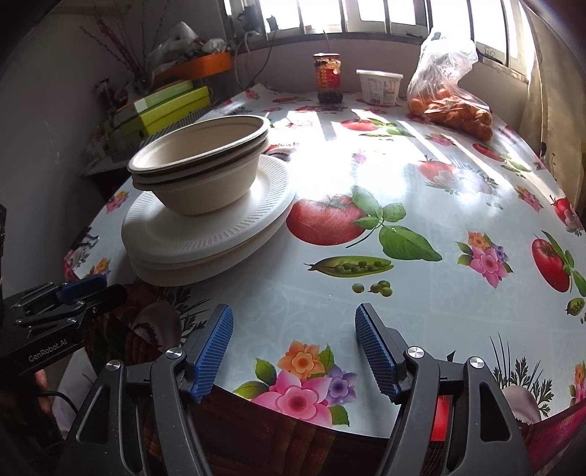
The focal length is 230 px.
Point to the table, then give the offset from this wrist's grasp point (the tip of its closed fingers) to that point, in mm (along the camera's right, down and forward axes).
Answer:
(403, 293), offset (69, -8, 0)

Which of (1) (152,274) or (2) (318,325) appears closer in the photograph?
(2) (318,325)

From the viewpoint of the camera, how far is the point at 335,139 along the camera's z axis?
297 millimetres

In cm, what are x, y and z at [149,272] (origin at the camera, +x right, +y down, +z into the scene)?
(-11.0, 1.8, 14.8)

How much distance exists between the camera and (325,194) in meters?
0.207

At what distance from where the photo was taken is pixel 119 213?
0.266 metres

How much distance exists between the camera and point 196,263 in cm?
13.9

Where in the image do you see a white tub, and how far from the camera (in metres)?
(379,87), 0.404 metres

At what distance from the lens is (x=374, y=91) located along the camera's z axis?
41.9cm

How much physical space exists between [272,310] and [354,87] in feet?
2.425

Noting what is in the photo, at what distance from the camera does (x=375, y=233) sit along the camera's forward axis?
0.548 ft

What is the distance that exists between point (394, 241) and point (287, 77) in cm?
74.7

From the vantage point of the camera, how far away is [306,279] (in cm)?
14.8

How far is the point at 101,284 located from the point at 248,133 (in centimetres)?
21.2

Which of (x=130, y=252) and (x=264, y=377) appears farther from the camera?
(x=130, y=252)

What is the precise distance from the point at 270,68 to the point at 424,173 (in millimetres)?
707

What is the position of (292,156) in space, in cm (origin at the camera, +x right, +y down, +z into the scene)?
(0.0, -11.7, 27.2)

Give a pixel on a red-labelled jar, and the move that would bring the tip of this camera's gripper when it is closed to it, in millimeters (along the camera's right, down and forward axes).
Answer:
[327, 77], offset (84, -449, 296)

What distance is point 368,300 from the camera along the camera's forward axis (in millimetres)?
131

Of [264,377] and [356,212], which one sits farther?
[356,212]
